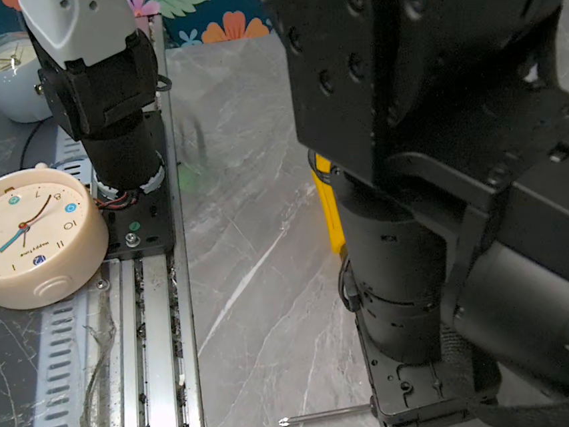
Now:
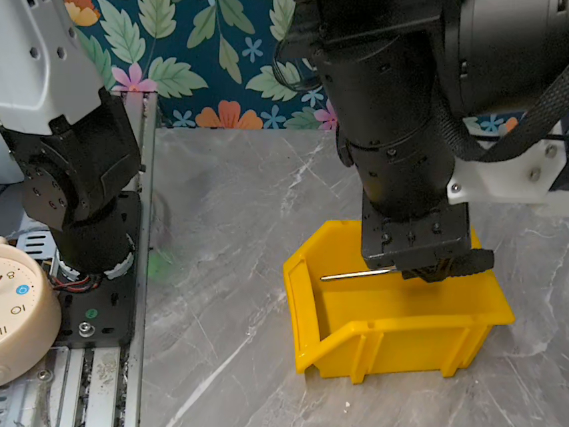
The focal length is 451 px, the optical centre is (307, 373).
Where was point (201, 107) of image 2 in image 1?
[205, 24]
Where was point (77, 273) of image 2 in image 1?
[115, 191]
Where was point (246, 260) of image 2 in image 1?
[272, 161]
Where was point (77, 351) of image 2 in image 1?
[127, 262]
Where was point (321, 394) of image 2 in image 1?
hidden
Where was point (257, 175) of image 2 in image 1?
[272, 79]
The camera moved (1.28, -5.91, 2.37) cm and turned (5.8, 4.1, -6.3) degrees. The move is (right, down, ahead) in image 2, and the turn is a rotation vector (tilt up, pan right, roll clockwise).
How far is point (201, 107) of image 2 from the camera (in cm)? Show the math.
In image 1: (205, 24)
Lens distortion: small, but non-square pixels can throw off triangulation
Estimated depth ≈ 62.5 cm
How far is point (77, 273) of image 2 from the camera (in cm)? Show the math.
In image 1: (115, 191)
Lens distortion: small, but non-square pixels can throw off triangulation
Estimated depth ≈ 42.5 cm
